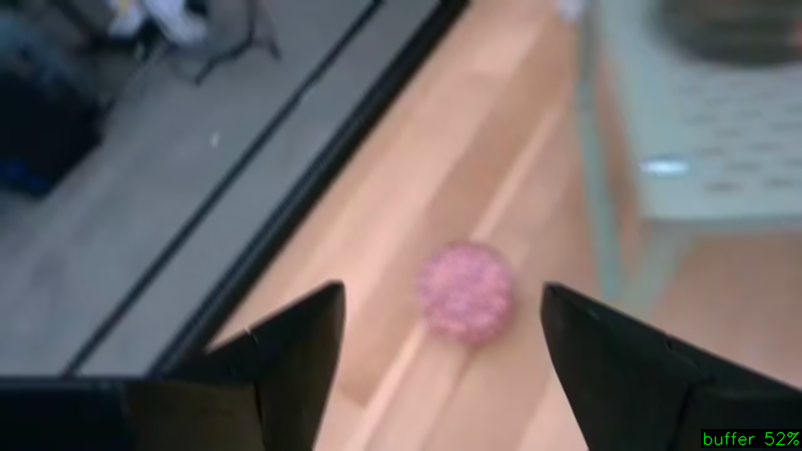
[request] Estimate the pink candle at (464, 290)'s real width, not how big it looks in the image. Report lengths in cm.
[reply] 5.9
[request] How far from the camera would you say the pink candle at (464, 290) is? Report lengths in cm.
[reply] 25.1
